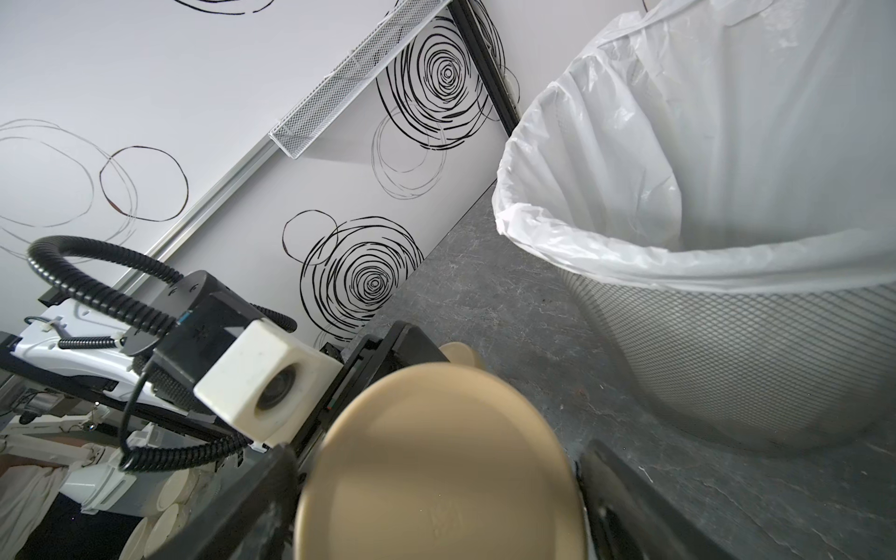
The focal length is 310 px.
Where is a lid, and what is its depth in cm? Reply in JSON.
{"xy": [443, 473], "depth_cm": 9.4}
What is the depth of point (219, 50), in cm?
53.6
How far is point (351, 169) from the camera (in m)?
0.70
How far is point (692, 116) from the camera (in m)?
0.27
